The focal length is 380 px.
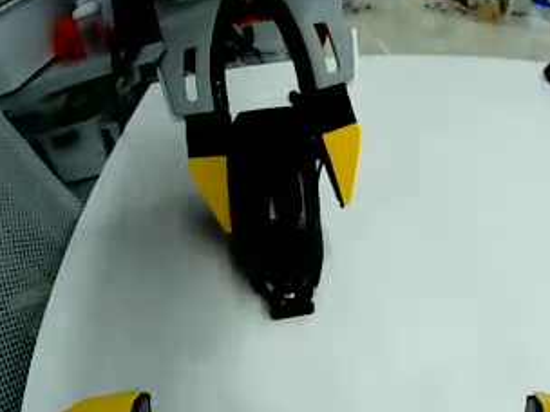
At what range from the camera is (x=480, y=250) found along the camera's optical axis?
0.695 ft

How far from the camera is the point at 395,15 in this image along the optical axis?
3284 millimetres

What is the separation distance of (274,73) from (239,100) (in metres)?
0.094

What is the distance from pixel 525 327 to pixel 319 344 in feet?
0.370

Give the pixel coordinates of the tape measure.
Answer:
[281,234]

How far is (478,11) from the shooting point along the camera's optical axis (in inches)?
131.21

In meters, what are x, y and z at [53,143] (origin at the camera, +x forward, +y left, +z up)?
(1.312, 0.878, 0.240)

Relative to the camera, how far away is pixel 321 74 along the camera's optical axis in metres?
0.182

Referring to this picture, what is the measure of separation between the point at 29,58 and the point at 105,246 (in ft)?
3.408

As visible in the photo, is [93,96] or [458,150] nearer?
[458,150]

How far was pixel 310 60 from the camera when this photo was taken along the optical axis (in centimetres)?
17.9

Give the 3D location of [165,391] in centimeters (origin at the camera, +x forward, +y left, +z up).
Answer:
(17.1, 5.8, -9.1)

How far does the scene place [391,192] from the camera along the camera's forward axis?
262 mm

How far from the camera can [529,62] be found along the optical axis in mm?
455

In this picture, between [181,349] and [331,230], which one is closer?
[181,349]

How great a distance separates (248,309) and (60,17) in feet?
4.117

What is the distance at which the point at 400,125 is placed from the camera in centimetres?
33.1

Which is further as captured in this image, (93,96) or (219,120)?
(93,96)
